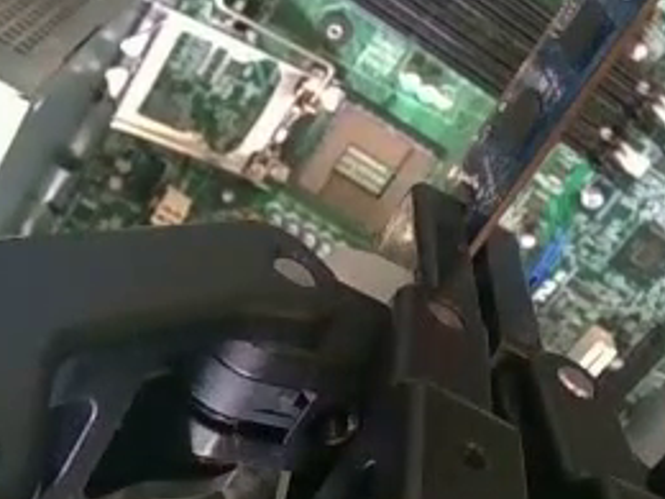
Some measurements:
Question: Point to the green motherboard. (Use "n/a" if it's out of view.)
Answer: (x=369, y=106)

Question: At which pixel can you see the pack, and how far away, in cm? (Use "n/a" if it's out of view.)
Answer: n/a

